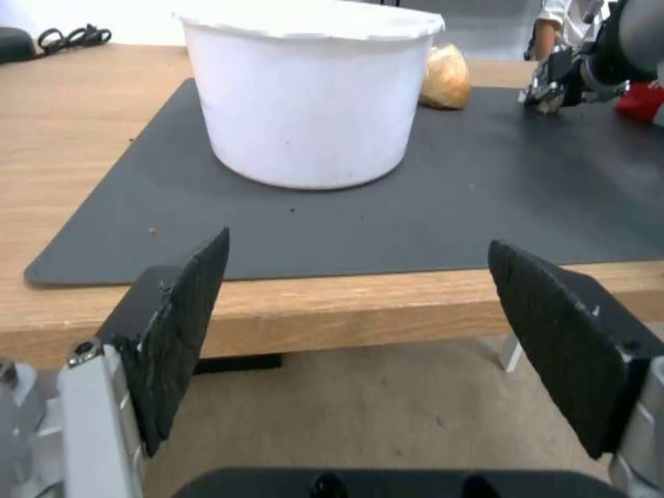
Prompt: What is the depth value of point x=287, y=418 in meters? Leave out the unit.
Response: 1.02

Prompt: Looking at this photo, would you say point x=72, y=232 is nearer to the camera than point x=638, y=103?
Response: yes

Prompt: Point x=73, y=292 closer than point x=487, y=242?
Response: yes

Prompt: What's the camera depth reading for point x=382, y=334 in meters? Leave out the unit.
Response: 0.22

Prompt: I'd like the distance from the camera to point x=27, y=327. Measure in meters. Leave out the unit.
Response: 0.18

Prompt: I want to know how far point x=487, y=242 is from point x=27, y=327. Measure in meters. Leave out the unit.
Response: 0.30

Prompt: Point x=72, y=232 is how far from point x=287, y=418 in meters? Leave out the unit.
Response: 0.89

